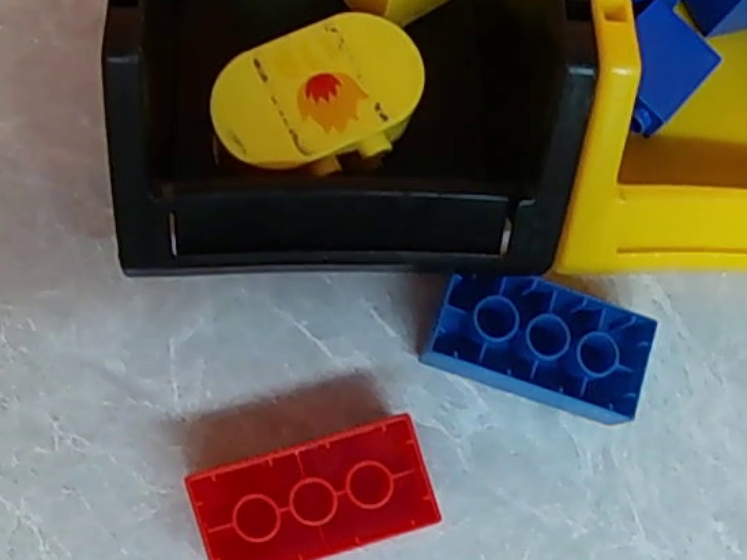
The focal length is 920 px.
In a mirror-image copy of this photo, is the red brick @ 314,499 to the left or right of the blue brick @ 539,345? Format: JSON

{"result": "right"}

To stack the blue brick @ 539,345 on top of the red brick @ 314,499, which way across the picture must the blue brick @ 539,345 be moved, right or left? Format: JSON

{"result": "left"}

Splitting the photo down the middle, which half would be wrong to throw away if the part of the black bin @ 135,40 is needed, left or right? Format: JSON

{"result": "left"}

